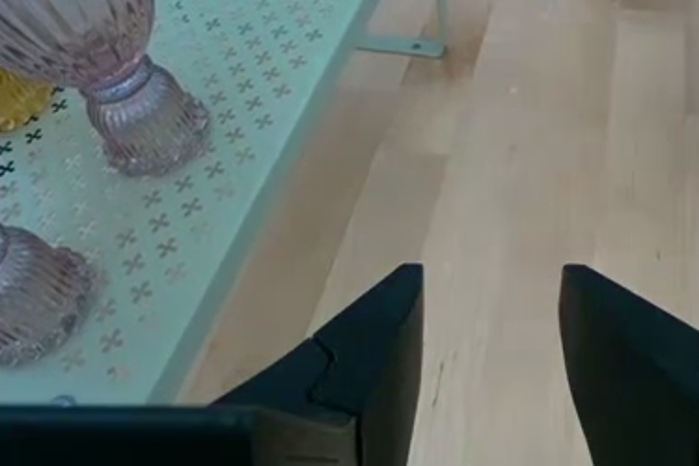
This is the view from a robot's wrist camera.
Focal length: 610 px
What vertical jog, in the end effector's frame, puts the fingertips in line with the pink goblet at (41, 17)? 44 mm up.
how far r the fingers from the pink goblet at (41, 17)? 130 mm.
